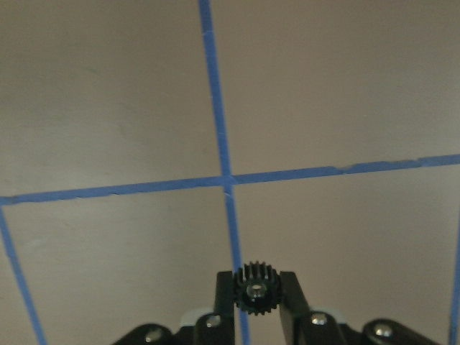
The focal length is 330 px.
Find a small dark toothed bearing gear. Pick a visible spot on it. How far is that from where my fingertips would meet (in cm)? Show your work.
Where the fingertips would meet: pixel (256, 292), depth ≈ 16.0 cm
Small dark toothed bearing gear: pixel (257, 287), depth ≈ 14.0 cm
Ahead = object depth − fingertip depth = 14.0 − 16.0 = -2.0 cm
Right of the fingertips ≈ -0.1 cm
Down from the fingertips ≈ -1.0 cm
Straight-line distance = √(ahead² + right² + down²) = √((-2.0)² + (-0.1)² + (-1.0)²) = 2.2 cm
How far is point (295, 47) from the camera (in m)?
0.30
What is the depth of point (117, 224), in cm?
34.7
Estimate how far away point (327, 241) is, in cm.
35.4
